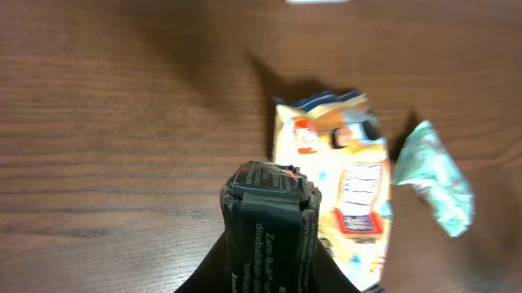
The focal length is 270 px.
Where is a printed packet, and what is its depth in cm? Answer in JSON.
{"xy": [329, 142], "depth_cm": 20.4}
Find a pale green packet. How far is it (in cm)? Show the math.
Position in the image: (426, 170)
Edges: (405, 143), (462, 232)
Apparent size = √((462 − 405)² + (232 − 143)²) = 106 px
Actual size ≈ 11.5 cm
Depth = focal length × actual size / apparent size = 270 × 11.5 / 106 = 29.3 cm
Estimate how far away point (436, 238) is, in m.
0.33
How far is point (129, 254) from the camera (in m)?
0.22
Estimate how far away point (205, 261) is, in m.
0.07
